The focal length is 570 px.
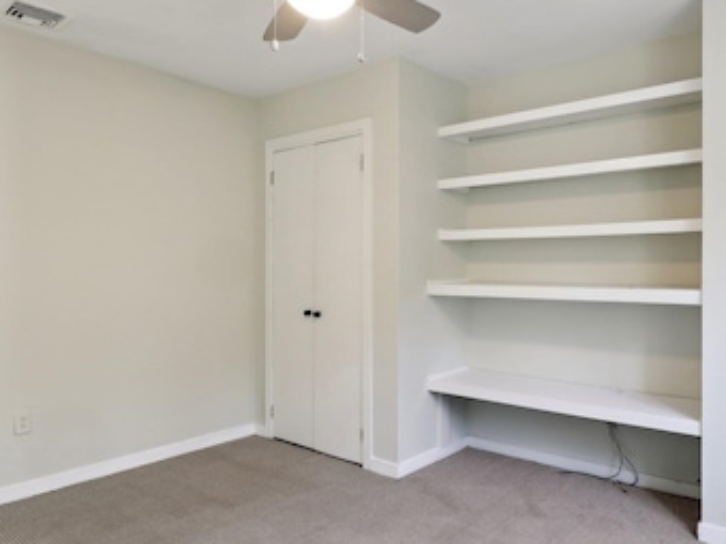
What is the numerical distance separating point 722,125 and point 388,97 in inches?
71.3

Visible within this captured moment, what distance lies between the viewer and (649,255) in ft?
10.5

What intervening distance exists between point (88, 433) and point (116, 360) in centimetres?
44

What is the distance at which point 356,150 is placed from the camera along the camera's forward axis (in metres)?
3.64

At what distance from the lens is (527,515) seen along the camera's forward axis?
286 cm

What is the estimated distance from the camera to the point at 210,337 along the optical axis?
4.11 meters

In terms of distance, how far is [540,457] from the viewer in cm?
362

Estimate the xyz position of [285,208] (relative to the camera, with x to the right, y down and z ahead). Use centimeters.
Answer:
(-54, -45, 415)

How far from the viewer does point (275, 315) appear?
167 inches

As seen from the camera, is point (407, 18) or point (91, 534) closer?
point (407, 18)

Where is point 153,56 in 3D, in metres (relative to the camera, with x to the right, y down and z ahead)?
(-1.25, -1.30, 3.54)

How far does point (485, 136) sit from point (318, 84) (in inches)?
46.6

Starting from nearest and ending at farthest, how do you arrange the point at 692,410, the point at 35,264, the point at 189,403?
the point at 692,410
the point at 35,264
the point at 189,403

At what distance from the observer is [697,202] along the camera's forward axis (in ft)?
9.89

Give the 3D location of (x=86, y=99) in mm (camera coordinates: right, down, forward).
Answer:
(-1612, -1017, 3489)

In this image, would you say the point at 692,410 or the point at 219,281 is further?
the point at 219,281

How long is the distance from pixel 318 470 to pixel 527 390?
1385mm

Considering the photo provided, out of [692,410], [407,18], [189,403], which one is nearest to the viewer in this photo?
[407,18]

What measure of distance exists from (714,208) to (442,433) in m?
2.13

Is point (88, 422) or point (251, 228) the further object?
point (251, 228)

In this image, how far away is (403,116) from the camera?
136 inches

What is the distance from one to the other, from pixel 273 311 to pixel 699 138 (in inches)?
117

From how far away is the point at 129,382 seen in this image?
369cm
